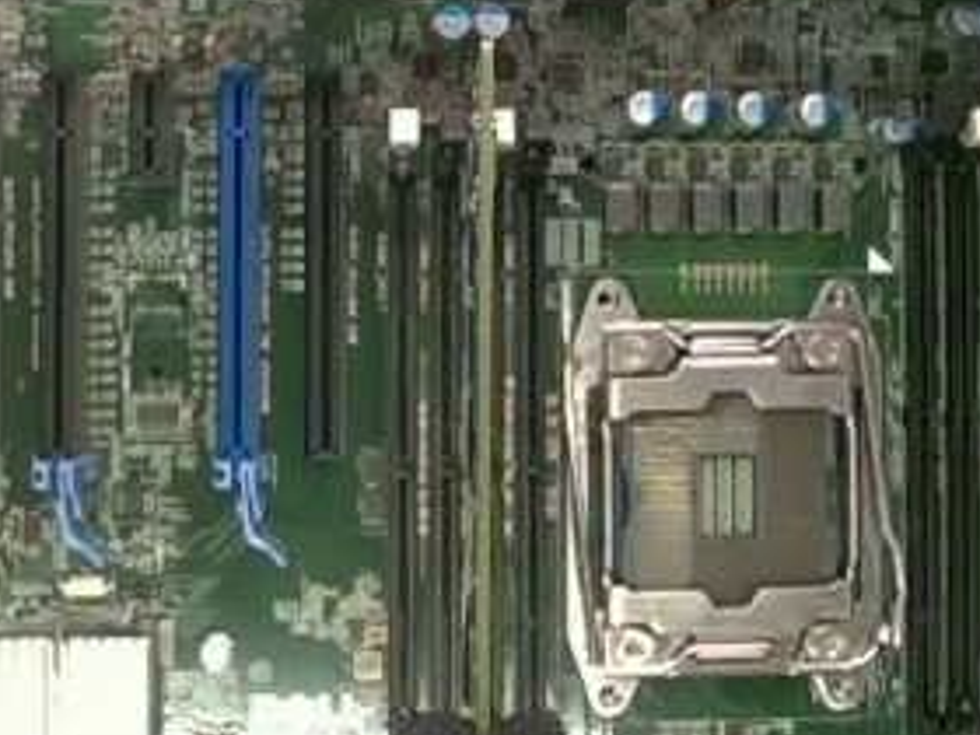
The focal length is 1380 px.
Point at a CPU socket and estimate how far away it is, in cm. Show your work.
Pixel: (733, 537)
Edges: (725, 322), (738, 672)
Size in the image = √((738 − 725)² + (672 − 322)²) = 350 px
Physical size ≈ 8.2 cm
Depth = focal length × physical size ÷ size in the image = 1380 × 8.2 ÷ 350 = 32.3 cm
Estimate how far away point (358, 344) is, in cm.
32.8
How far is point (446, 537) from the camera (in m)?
0.326
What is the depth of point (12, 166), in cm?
32.6
